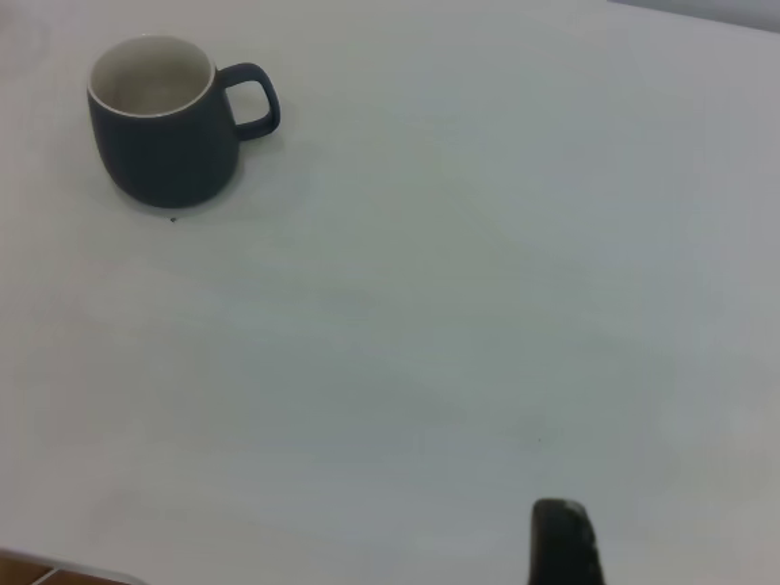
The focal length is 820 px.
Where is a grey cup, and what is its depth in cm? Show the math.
Location: (163, 150)
Edge pixels: (91, 122), (279, 122)
Apparent span = 279 - 91 = 188 px
Actual span: about 13.2 cm
Distance = focal length * actual span / apparent span = 820 * 13.2 / 188 = 57.6 cm
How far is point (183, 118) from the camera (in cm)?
52.4
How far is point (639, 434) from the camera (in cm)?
51.6
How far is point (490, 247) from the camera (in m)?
0.586
